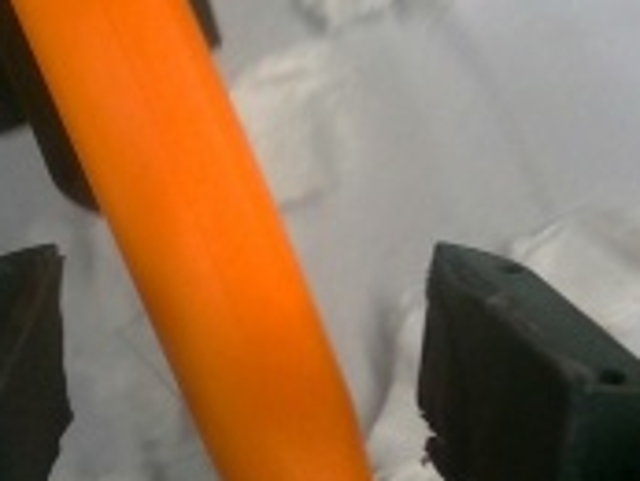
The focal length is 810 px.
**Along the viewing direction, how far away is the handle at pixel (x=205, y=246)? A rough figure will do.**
0.08 m

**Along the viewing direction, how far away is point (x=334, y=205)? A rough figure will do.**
0.21 m

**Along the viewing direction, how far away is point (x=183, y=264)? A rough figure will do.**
0.08 m

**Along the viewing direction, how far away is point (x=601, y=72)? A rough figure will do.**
0.24 m

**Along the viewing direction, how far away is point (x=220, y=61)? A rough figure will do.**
0.23 m

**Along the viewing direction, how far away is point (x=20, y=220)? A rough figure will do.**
0.20 m

